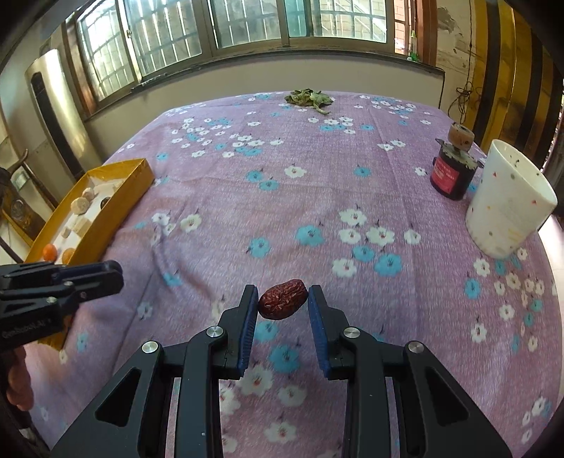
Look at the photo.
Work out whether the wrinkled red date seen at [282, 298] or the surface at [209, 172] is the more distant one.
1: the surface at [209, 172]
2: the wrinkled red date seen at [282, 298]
1
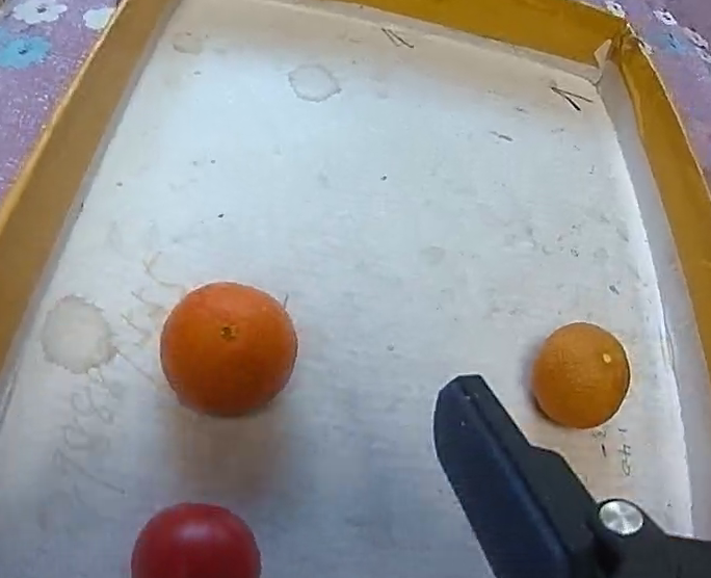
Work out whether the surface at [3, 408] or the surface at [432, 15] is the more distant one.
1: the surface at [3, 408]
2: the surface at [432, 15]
2
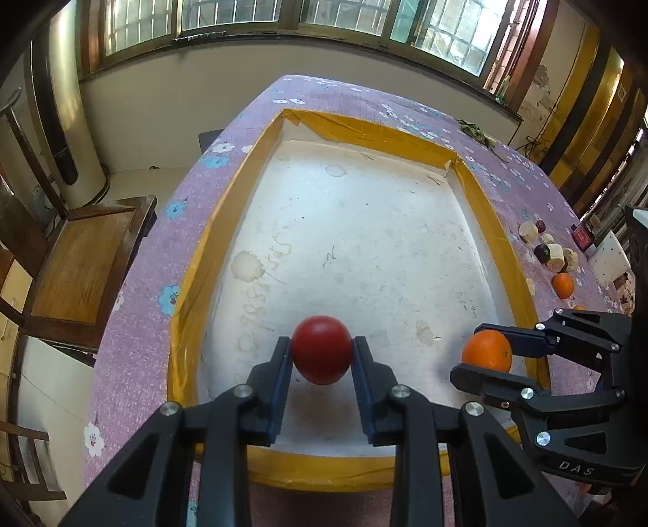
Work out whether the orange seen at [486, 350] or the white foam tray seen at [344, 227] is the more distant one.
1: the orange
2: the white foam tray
2
